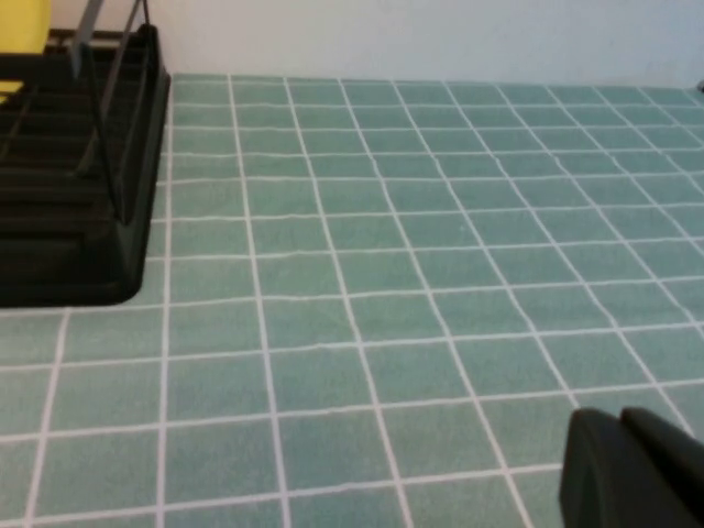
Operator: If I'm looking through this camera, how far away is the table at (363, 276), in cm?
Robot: 38.6 centimetres
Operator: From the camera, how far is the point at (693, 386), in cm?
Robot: 35.2 centimetres
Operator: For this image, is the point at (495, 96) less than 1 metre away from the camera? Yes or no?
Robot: yes
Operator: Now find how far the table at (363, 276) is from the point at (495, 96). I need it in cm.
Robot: 28.7 centimetres
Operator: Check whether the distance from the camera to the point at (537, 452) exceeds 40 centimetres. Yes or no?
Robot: no
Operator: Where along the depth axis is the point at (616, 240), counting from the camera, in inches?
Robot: 17.5 inches
